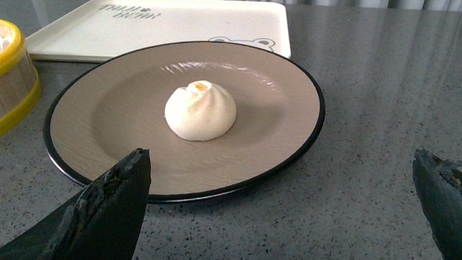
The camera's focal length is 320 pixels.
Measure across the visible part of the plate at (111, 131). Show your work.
Actual size ≈ 20.8 cm
Edges: (45, 138), (324, 105)
Size in pixels = √((324 − 45)² + (138 − 105)²) = 281 px
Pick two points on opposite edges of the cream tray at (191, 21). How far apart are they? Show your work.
Actual size ≈ 39.5 cm
Edges: (37, 31), (286, 24)
Size in pixels = √((286 − 37)² + (31 − 24)²) = 249 px
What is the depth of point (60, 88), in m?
0.378
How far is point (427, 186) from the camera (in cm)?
9.2
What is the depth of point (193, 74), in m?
0.350
